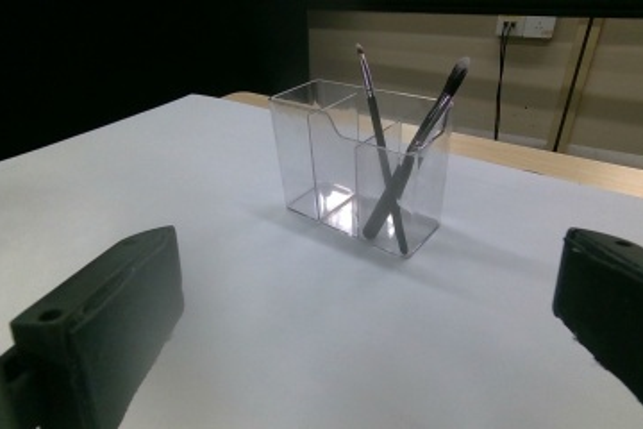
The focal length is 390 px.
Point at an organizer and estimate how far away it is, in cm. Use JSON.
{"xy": [347, 174], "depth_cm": 27.7}
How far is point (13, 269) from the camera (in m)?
0.304
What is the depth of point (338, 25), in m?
1.604
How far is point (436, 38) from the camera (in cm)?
141.3
